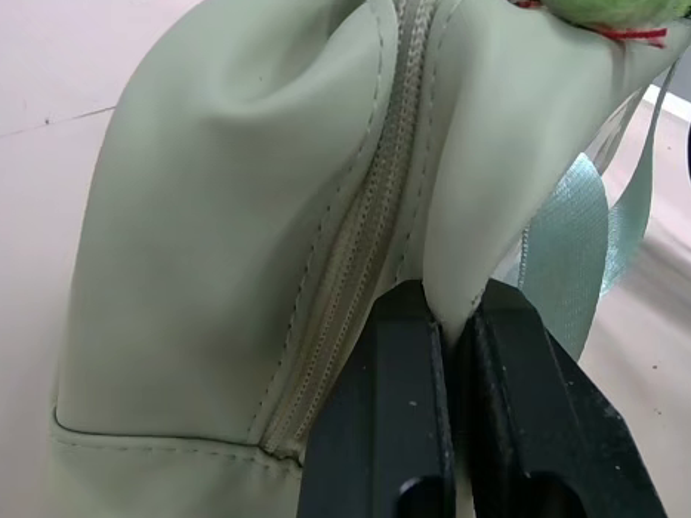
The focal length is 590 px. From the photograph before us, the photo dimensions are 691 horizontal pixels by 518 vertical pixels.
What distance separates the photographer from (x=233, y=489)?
0.357 ft

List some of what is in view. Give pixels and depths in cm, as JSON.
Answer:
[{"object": "zipper", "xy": [358, 227], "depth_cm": 9.5}]

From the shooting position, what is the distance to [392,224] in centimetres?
9.4

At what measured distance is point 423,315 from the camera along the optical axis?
0.076 metres

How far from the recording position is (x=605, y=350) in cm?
27.2

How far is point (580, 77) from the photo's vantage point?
9.1 cm

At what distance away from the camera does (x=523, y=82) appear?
0.085m

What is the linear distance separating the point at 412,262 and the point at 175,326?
0.132 ft

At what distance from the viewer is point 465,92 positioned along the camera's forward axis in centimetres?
8.4

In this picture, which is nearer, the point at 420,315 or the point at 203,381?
the point at 420,315

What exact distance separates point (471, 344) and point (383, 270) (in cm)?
2.6

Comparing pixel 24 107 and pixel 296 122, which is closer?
pixel 296 122

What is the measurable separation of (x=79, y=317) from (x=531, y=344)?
0.242 ft

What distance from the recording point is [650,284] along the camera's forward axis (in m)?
0.331

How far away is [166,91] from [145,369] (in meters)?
0.046

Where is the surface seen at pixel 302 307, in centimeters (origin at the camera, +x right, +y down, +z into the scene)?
(-0.7, 0.8, 10.0)

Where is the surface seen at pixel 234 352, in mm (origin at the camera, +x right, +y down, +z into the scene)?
(-18, 16, 100)

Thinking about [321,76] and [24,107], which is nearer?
[321,76]
